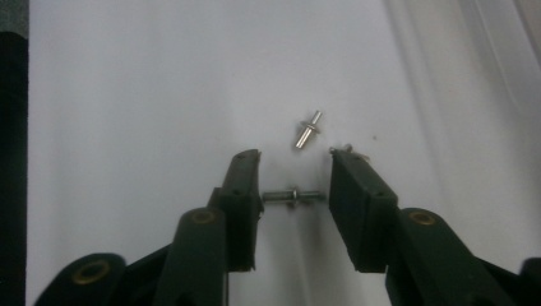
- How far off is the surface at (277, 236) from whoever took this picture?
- about 0.108 m
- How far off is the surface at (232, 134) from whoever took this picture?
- about 0.119 m
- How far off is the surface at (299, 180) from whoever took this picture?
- about 0.113 m
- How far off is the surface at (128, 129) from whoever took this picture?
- about 0.121 m
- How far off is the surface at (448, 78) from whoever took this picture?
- about 0.122 m
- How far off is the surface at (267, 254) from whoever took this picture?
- about 0.107 m
